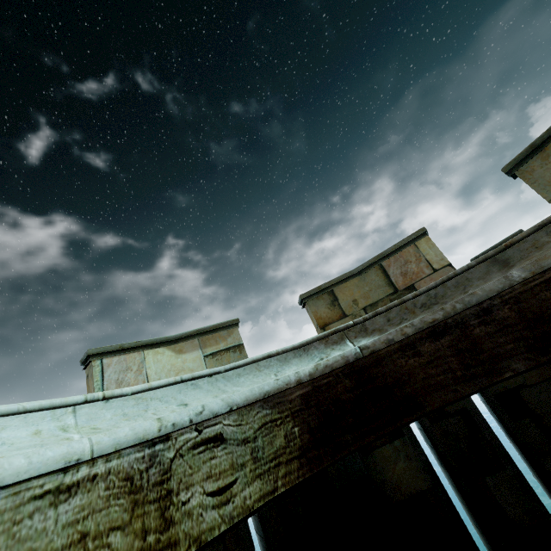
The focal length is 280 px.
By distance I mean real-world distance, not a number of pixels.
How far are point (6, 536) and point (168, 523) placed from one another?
0.48 metres

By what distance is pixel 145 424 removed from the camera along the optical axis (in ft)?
3.68

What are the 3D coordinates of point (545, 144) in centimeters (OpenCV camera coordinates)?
(347, -169, 354)

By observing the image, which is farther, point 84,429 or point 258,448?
point 258,448

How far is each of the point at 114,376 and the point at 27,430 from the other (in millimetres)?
3147

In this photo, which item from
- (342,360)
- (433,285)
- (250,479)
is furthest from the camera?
(433,285)

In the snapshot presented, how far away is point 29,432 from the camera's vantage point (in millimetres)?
923

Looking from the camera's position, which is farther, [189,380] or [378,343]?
[378,343]

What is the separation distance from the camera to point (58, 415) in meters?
1.02

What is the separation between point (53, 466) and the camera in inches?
33.4

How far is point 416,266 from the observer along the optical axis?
4.50 metres

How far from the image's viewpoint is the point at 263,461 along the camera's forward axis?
52.4 inches

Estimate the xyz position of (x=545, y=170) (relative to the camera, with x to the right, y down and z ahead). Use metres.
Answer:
(3.50, -1.37, 3.57)

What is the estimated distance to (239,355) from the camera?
14.6ft

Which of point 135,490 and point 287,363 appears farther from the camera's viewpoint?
point 287,363

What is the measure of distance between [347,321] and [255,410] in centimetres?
347

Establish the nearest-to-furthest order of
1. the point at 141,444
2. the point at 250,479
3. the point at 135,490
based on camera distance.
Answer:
the point at 135,490, the point at 141,444, the point at 250,479

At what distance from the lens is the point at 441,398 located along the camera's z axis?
1.58m

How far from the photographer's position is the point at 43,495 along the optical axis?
2.70ft

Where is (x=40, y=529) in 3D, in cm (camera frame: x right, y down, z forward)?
(-67, 72, 78)

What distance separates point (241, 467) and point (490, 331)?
5.13 ft

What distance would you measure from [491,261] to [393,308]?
2.15 feet

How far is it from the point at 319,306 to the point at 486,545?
3715 mm
